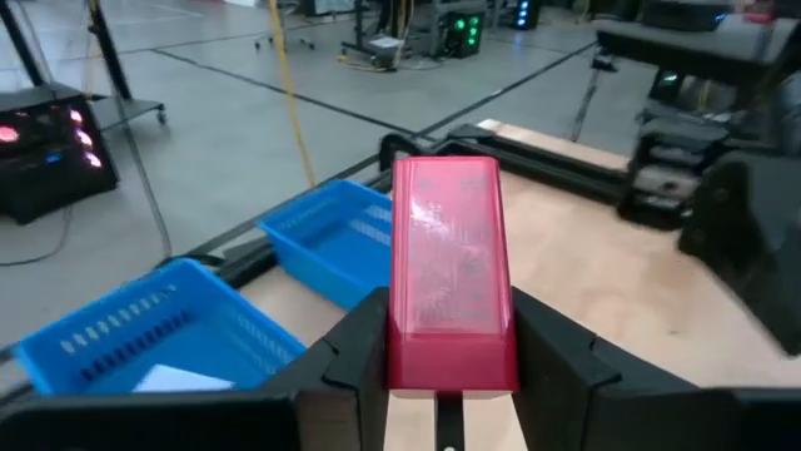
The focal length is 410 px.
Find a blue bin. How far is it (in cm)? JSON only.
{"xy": [177, 321], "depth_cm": 31.3}
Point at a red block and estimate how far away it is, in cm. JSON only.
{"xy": [452, 315], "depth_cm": 7.9}
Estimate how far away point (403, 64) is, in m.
4.342
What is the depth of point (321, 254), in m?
0.407
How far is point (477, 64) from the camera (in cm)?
451.9
